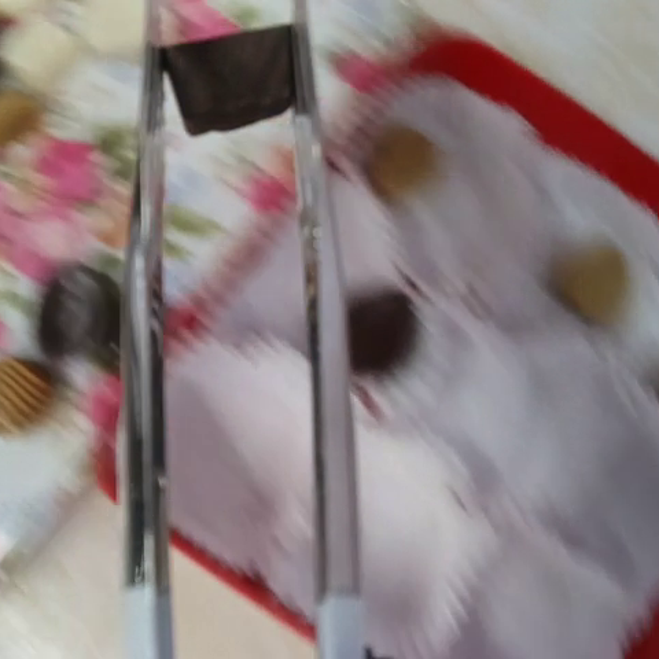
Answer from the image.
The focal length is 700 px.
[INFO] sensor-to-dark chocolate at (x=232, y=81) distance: 5.4 inches
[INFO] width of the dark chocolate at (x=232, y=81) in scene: 1.0 inches
